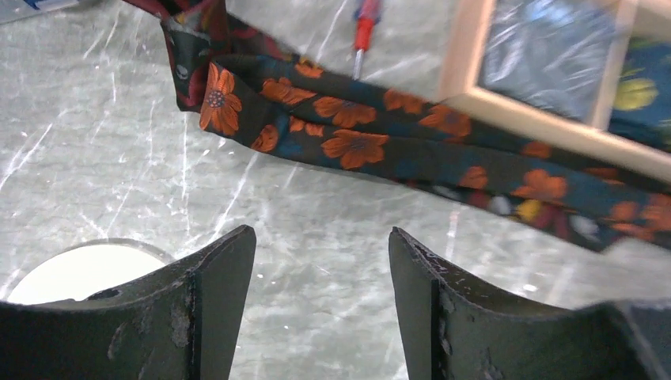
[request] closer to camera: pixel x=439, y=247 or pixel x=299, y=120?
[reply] pixel x=299, y=120
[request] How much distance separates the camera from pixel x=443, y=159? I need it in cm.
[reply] around 26.6 centimetres
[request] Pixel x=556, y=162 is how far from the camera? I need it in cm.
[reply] around 28.9 centimetres
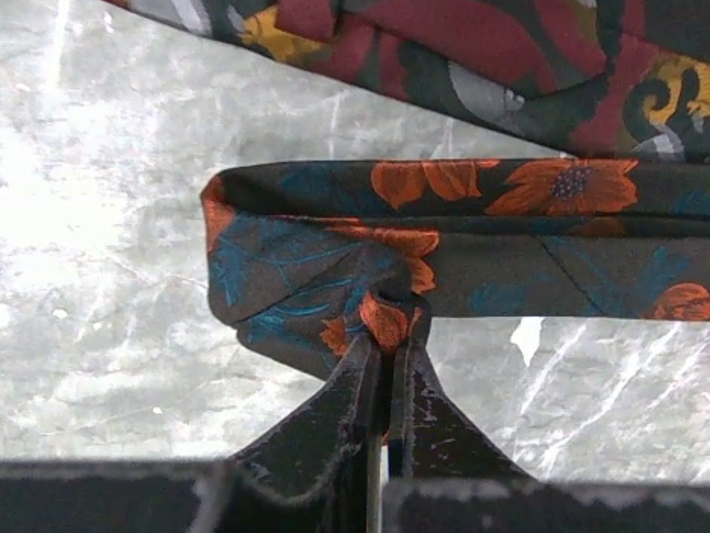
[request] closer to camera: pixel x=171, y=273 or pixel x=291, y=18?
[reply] pixel x=291, y=18
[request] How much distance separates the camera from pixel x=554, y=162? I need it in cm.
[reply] around 18.1 centimetres
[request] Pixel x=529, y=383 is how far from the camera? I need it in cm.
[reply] around 22.3 centimetres
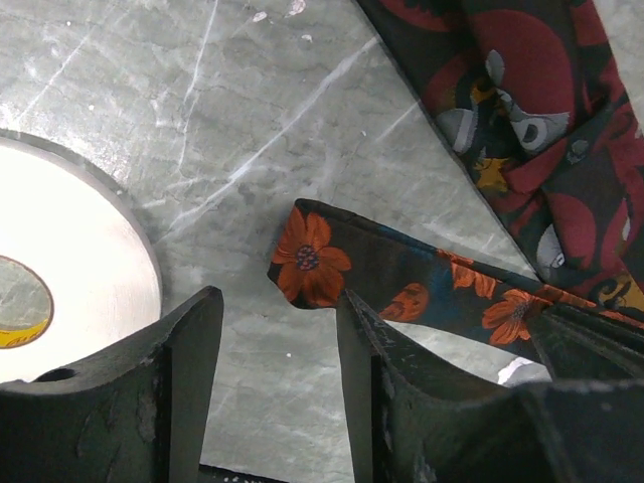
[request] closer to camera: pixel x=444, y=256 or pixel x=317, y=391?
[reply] pixel x=444, y=256
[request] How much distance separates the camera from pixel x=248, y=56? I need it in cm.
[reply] around 14.8 centimetres
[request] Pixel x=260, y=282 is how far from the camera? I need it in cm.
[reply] around 18.6 centimetres
